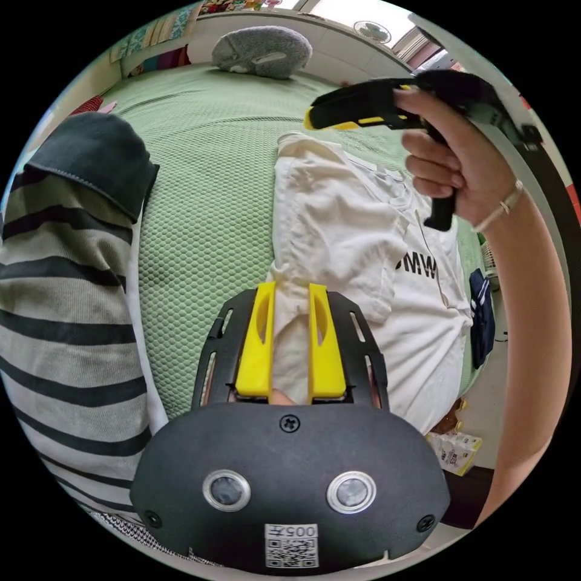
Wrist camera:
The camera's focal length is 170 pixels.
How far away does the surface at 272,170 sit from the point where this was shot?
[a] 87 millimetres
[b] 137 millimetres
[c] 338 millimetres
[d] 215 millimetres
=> d
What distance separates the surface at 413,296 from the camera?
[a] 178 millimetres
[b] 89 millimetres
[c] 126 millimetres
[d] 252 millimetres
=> d
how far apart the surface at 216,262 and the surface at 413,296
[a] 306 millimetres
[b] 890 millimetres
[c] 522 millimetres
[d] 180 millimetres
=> a
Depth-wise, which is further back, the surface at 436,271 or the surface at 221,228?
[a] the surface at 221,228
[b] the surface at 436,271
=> b
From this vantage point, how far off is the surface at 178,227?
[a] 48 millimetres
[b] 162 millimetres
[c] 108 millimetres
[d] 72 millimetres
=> b
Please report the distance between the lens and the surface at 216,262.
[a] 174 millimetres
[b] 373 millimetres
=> a
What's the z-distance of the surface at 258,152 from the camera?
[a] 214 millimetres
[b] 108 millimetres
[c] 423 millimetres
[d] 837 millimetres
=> a
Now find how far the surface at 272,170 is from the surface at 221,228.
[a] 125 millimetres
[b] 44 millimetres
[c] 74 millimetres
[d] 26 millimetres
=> a
